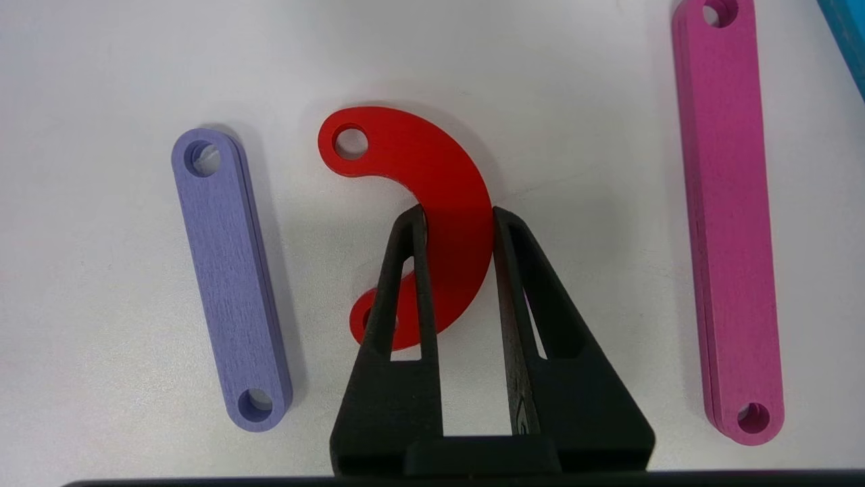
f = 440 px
Can the hand, opened 4 cm, get around the purple strip at (230, 278)? Write 1 for yes and 0 for no.
1
What's the span of the purple strip at (230, 278) along its longest direction, in cm?
8.8 cm.
what is distance of the pink strip at (730, 224) to the camera
Give it in cm.
11.9 cm.
